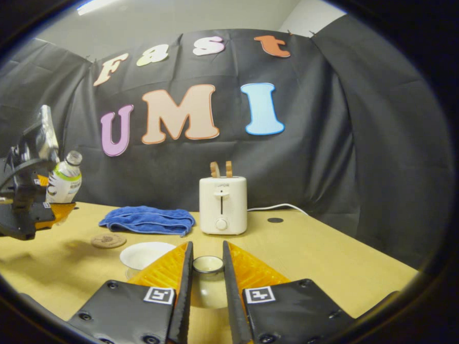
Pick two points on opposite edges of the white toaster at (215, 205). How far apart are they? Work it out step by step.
Real size ≈ 13.0 cm
Opposite edges: (199, 205), (246, 205)
Size in pixels = 246 − 199 = 47 px
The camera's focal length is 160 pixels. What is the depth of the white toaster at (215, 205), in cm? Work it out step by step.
Distance from the camera = focal length × real size / size in pixels = 160 × 13.0 / 47 = 44.3 cm
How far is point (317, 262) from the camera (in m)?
0.221
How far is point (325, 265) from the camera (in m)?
0.204
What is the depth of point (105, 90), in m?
0.904
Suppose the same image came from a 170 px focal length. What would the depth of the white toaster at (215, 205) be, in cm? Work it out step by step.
Distance from the camera = focal length × real size / size in pixels = 170 × 13.0 / 47 = 47.0 cm
